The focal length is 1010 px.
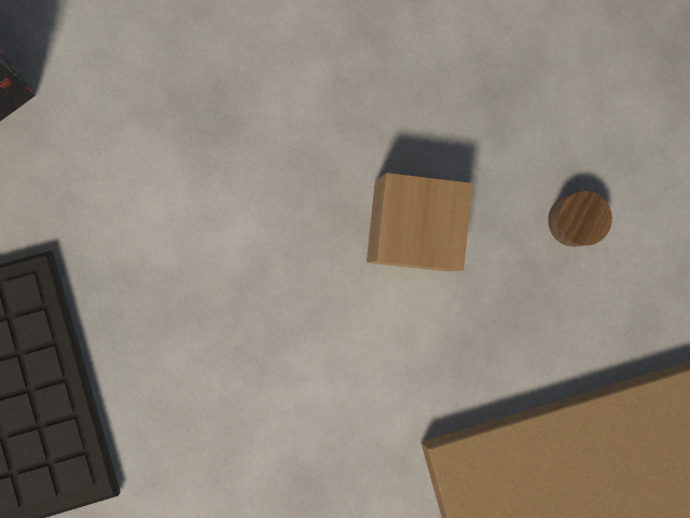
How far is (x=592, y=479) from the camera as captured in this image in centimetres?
53.3

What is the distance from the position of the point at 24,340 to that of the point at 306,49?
0.694 ft

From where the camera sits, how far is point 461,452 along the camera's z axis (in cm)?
52.6

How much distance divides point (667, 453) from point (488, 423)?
0.095 m

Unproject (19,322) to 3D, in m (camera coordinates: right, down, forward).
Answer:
(-0.164, 0.032, 0.511)

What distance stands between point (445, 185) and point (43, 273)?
208 millimetres

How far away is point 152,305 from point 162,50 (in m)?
0.136

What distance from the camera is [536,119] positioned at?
21.96 inches

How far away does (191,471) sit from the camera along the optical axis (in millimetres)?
534

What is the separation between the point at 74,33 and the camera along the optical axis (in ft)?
1.751

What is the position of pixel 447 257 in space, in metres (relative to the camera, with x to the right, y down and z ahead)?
(0.051, -0.001, 0.506)

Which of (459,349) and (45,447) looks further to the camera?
(459,349)

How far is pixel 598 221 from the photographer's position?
0.539 meters

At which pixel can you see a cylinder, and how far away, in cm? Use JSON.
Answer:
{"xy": [580, 219], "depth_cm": 53.8}

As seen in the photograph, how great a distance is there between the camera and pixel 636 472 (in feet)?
1.755

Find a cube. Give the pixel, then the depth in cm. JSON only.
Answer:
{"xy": [419, 222], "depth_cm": 50.5}

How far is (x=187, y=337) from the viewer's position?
21.09 inches
